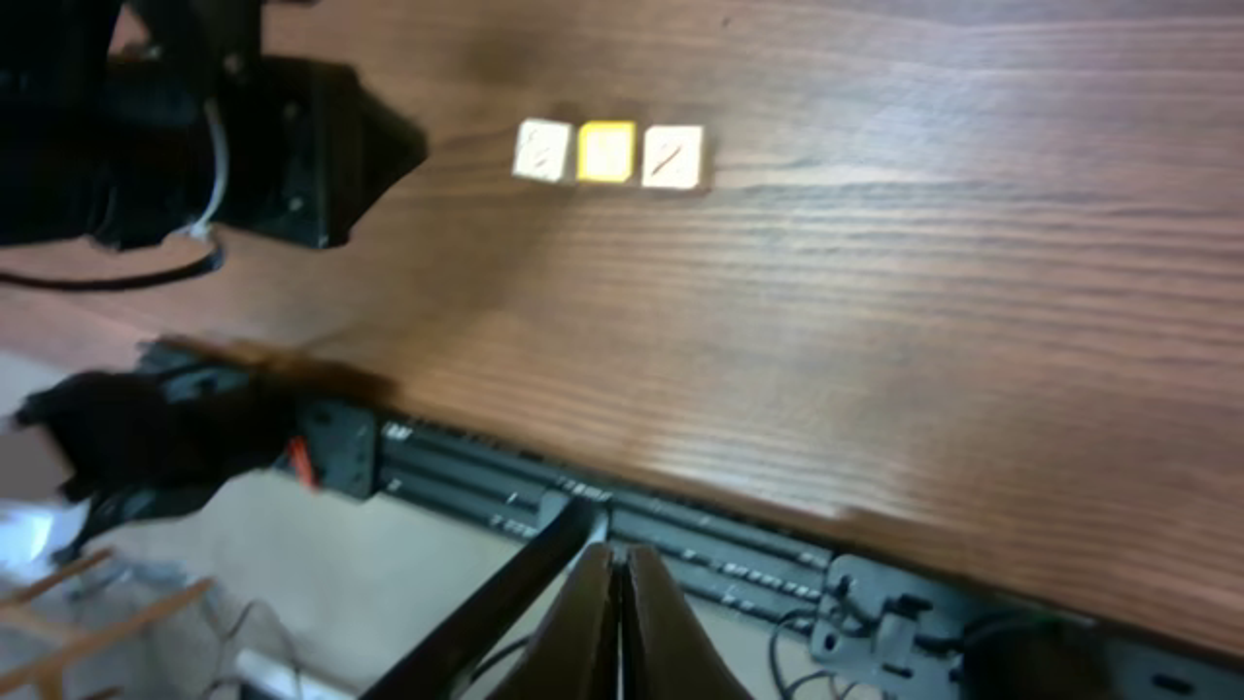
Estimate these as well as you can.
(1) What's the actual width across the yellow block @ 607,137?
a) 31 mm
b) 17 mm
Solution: a) 31 mm
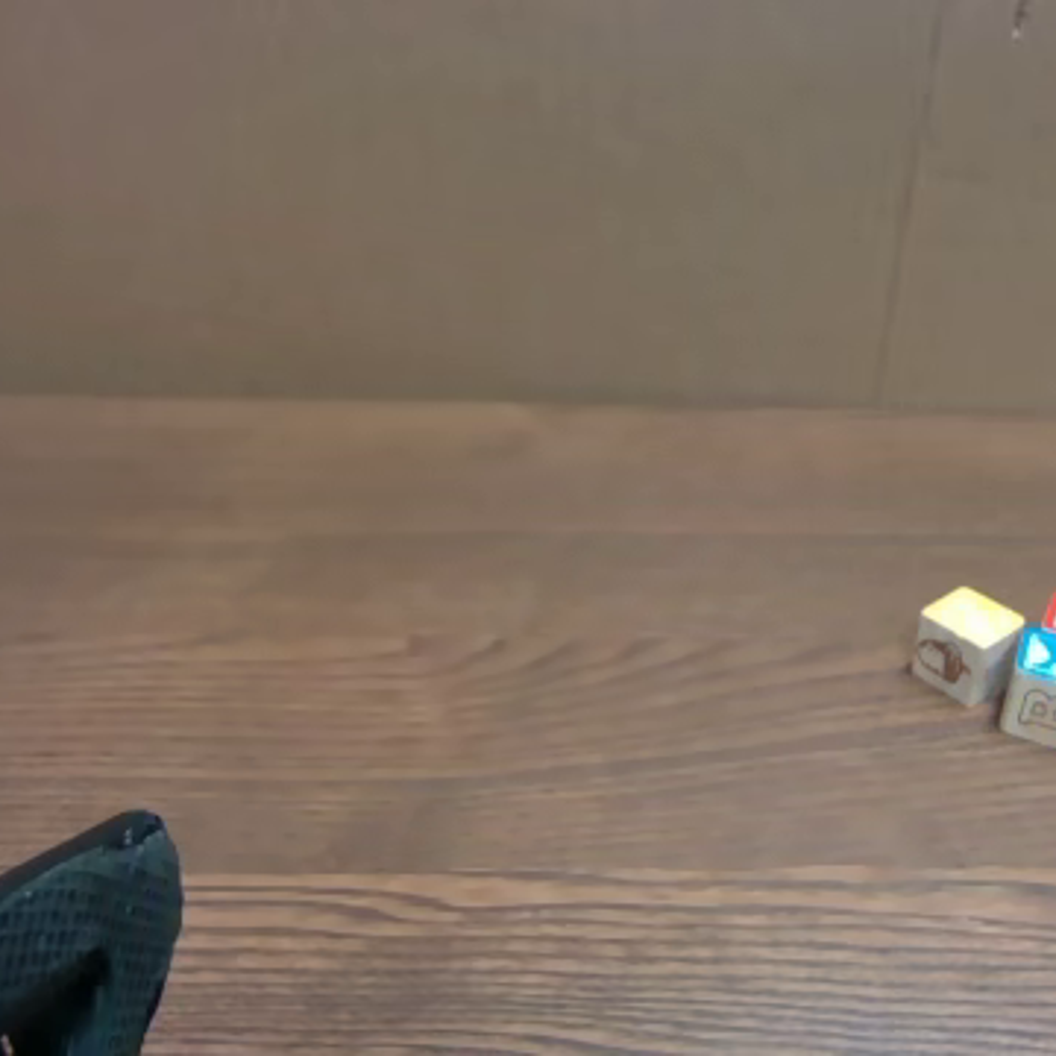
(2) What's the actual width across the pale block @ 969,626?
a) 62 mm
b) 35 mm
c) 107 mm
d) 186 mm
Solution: b) 35 mm
